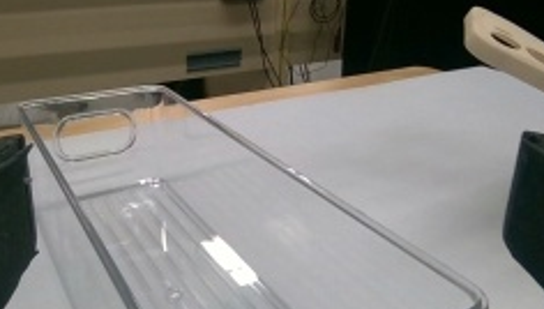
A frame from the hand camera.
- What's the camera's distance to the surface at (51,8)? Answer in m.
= 1.31
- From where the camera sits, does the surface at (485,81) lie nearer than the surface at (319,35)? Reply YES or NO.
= YES
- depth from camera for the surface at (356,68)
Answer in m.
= 1.71
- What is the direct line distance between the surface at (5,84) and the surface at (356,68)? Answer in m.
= 1.11
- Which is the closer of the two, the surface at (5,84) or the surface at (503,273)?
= surface at (503,273)
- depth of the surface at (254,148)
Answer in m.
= 0.25
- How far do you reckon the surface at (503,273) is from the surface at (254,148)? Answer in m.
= 0.16
